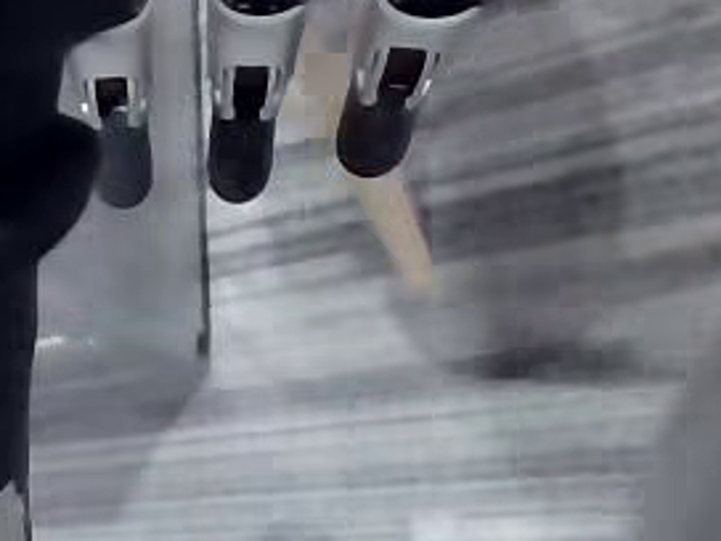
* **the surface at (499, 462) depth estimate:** 60.3 centimetres
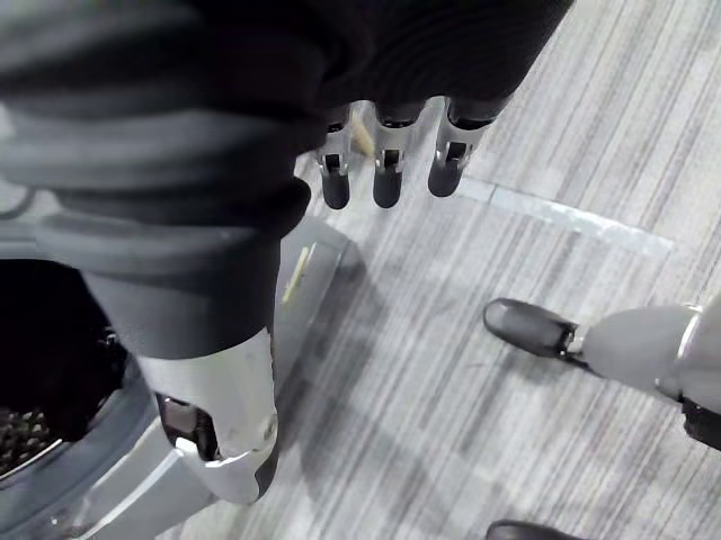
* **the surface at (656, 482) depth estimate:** 45.6 centimetres
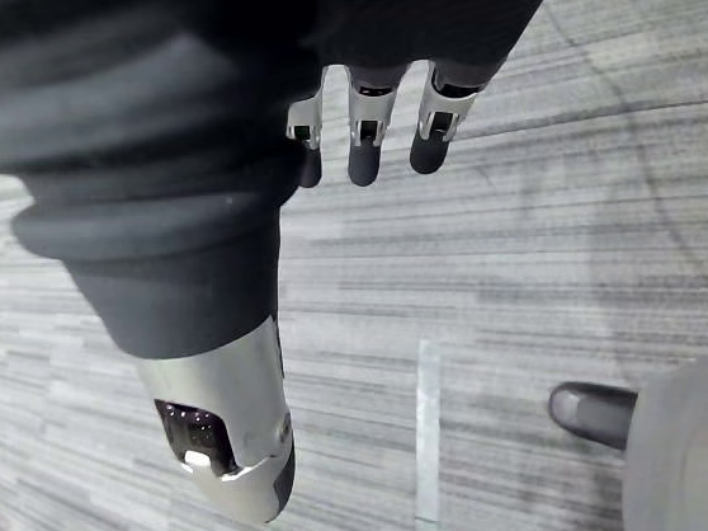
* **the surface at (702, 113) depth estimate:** 52.6 centimetres
